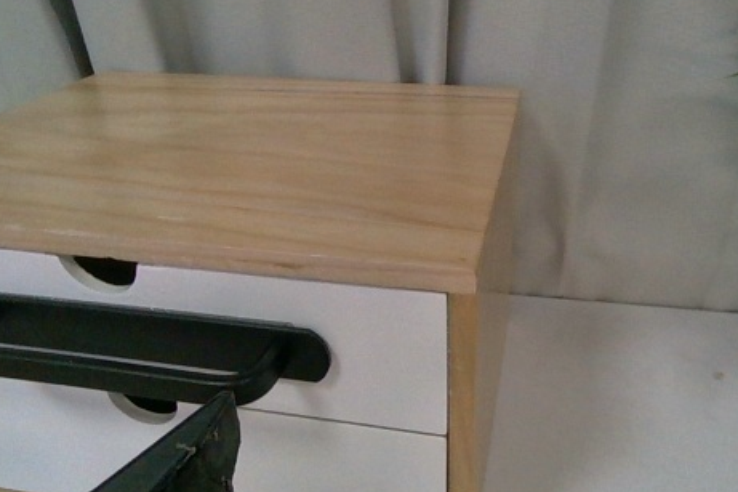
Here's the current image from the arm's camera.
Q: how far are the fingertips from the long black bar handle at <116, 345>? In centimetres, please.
about 24.7 cm
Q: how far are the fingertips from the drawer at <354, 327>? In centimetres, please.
about 18.0 cm
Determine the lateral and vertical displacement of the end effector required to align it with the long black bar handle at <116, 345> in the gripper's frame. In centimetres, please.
left: 15.6 cm; down: 10.9 cm
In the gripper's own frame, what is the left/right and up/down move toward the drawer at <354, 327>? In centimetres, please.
left: 4.4 cm; down: 9.2 cm
